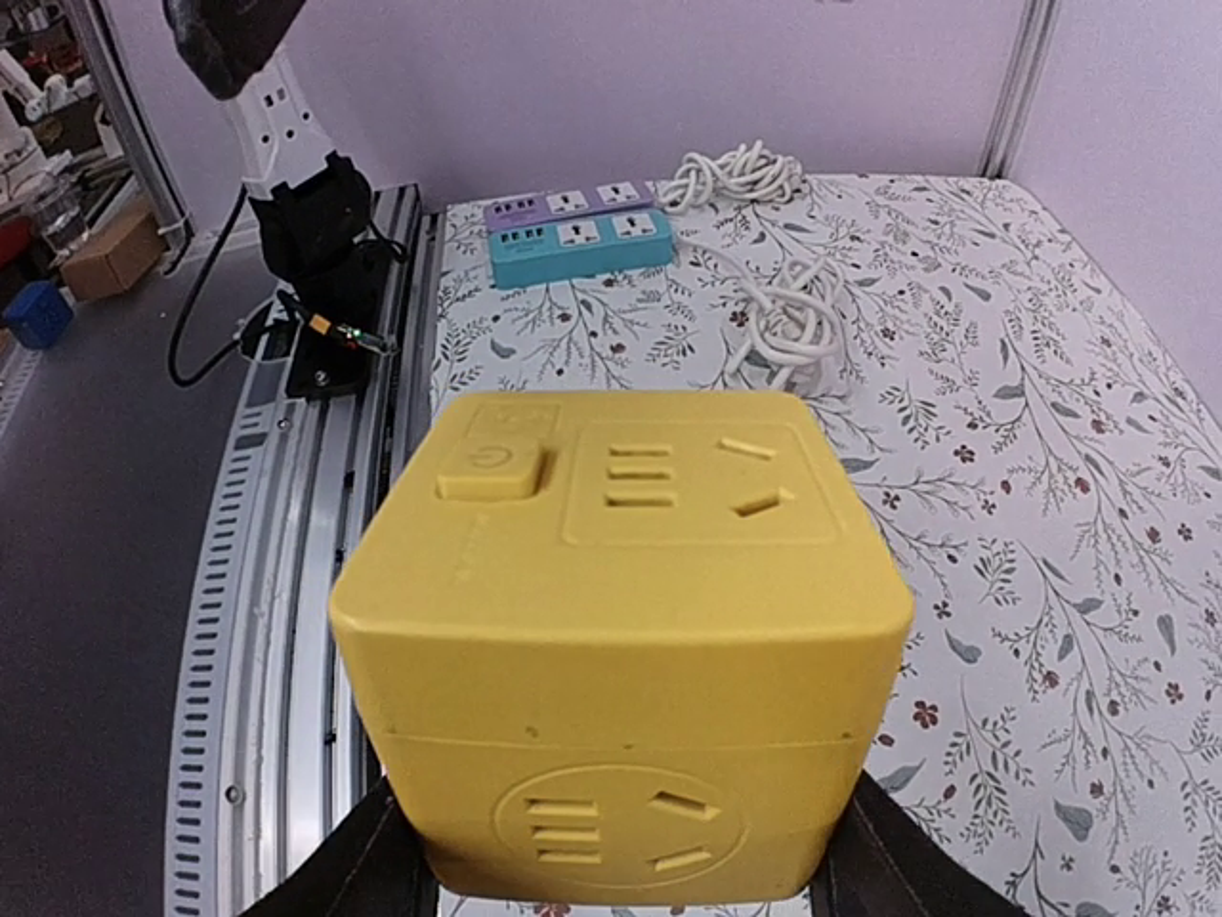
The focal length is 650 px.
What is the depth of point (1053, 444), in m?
0.430
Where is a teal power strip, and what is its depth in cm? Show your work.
Position in the image: (608, 243)
Edge pixels: (493, 261), (670, 235)
Apparent span = sqrt((670 - 493)^2 + (261 - 235)^2) = 179 px
Physical span: about 15.3 cm
Distance = focal length * physical span / apparent span = 650 * 15.3 / 179 = 55.6 cm
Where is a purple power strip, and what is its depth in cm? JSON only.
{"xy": [621, 195], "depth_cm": 57.9}
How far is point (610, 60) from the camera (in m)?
0.585
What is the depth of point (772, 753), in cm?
6.3
